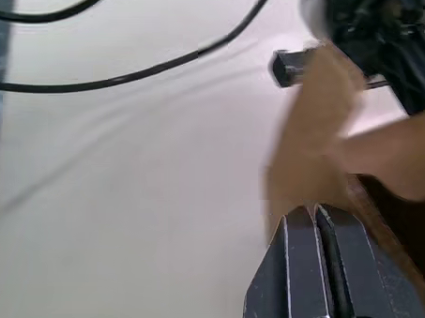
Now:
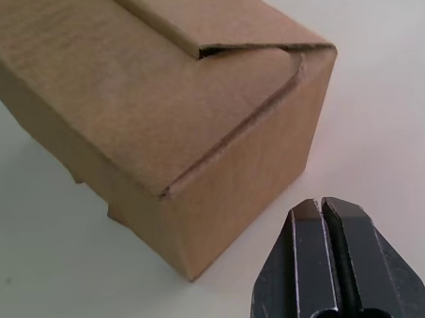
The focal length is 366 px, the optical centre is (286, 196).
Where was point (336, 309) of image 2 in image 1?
on the gripper
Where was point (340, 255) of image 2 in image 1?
on the gripper
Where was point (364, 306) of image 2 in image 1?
on the gripper
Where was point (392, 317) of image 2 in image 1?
on the gripper
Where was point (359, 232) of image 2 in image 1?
on the gripper
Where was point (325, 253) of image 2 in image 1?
on the gripper
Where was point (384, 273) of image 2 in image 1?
on the gripper
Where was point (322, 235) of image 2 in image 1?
on the gripper
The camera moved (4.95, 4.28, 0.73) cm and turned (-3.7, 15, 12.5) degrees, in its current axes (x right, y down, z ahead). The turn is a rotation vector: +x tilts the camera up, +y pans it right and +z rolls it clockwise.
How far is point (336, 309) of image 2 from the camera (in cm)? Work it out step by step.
In image 1: it moves with the camera, so can't triangulate
Depth ≈ 5.8 cm
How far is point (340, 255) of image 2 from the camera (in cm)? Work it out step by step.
In image 1: it moves with the camera, so can't triangulate
Depth ≈ 6.8 cm
